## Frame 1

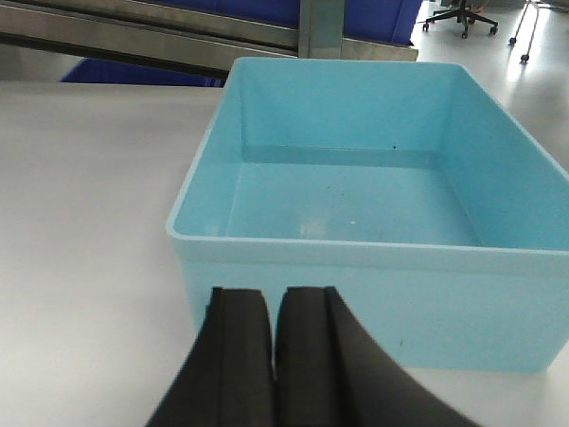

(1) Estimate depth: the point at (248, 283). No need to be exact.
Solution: 26 cm.
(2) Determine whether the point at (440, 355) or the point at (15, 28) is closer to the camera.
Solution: The point at (440, 355).
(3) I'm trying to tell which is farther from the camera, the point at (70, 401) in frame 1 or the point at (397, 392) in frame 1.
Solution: The point at (70, 401) in frame 1.
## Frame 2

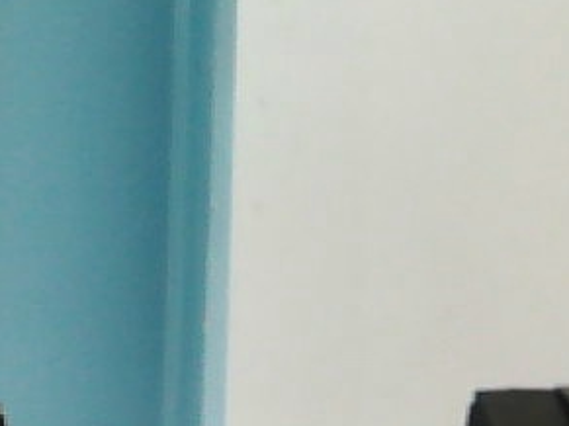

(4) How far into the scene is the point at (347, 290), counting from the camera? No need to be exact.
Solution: 30 cm.
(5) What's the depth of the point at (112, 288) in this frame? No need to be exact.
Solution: 27 cm.
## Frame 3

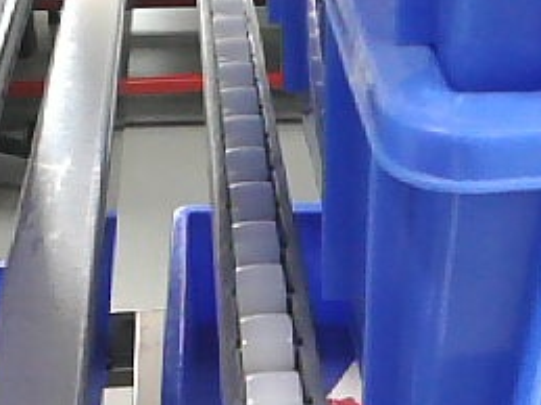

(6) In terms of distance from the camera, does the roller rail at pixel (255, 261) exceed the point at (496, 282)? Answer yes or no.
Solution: Yes.
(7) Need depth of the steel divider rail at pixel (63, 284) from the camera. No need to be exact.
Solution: 43 cm.
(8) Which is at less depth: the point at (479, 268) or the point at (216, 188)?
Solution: The point at (479, 268).
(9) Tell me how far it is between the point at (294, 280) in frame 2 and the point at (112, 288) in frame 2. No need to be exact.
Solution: 6 cm.
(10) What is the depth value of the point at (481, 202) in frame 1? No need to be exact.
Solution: 41 cm.
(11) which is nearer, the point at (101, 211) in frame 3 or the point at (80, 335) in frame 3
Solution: The point at (80, 335) in frame 3.
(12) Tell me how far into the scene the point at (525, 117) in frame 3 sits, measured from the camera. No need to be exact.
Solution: 23 cm.
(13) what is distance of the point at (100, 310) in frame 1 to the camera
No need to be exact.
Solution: 32 cm.
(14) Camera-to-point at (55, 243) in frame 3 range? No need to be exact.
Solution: 46 cm.
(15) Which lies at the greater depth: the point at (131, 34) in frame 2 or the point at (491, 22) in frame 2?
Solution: The point at (491, 22) in frame 2.
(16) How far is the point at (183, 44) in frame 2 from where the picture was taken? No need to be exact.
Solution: 29 cm.
